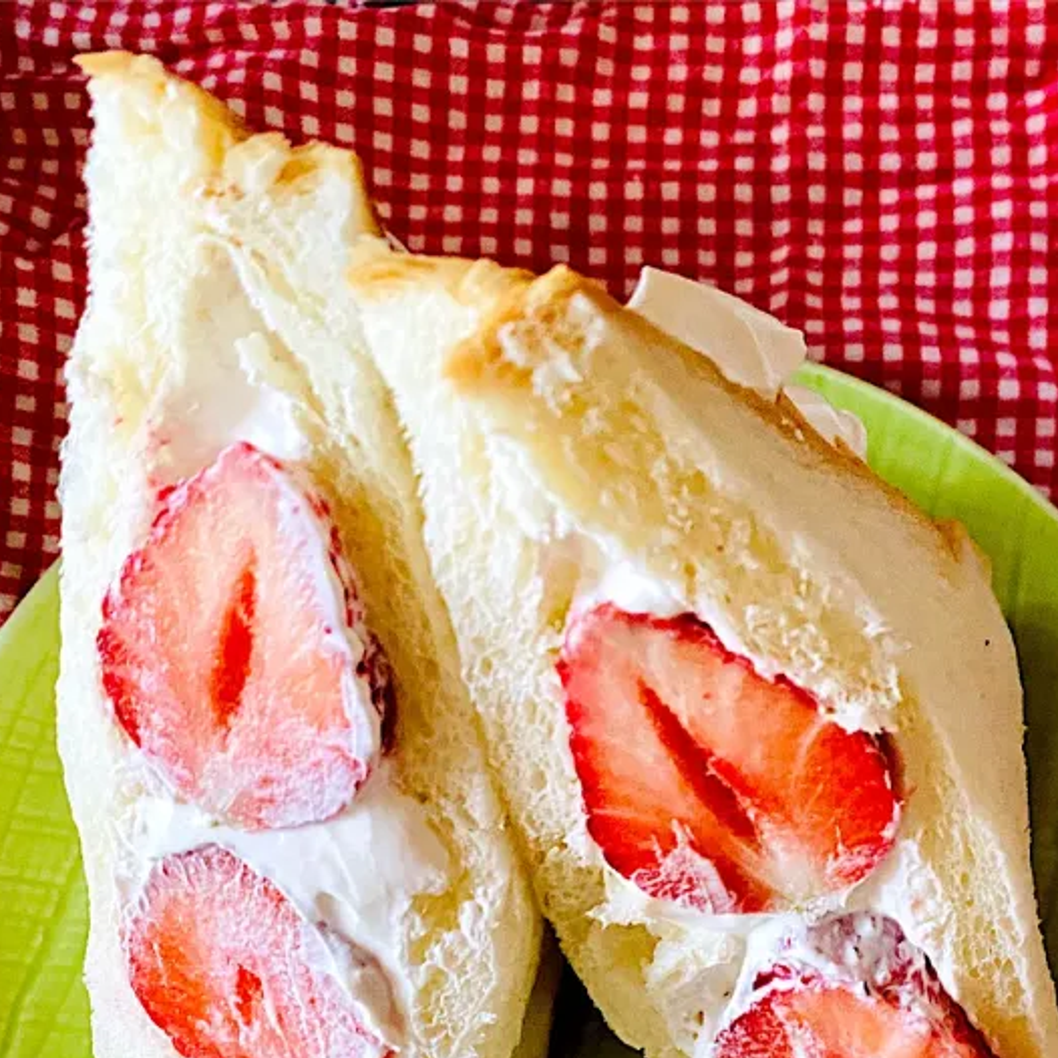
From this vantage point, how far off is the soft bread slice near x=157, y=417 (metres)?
It's about 0.312 m away.
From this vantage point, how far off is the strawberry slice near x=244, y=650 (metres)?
It's about 0.306 m away.
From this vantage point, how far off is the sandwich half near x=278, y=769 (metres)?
It's about 0.308 m away.
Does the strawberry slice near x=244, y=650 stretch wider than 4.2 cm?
No
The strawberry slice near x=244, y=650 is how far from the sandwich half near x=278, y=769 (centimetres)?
About 1.4 cm, straight-line.
